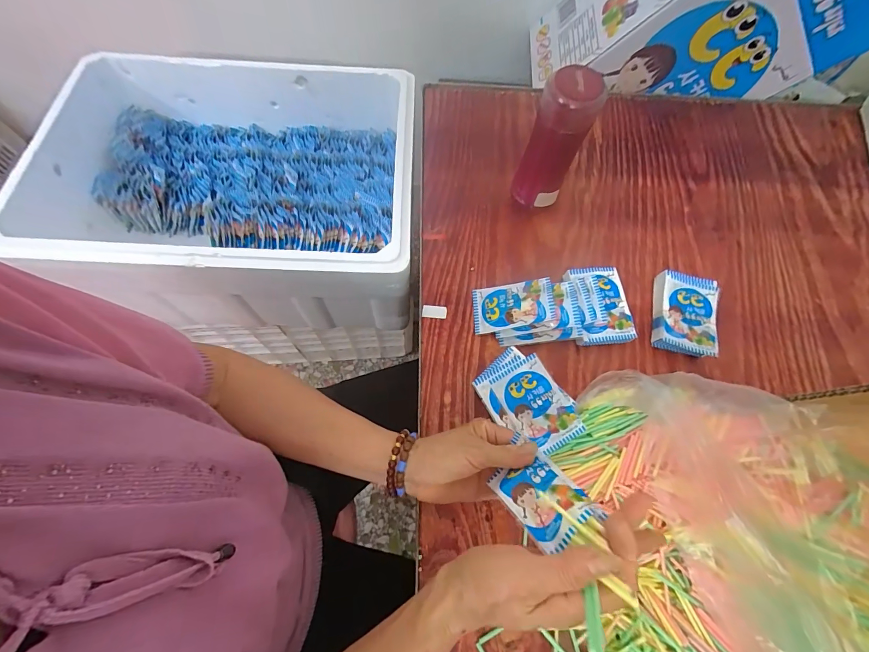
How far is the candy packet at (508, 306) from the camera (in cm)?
48.7
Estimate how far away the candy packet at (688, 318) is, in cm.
50.1
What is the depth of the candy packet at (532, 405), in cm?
43.5
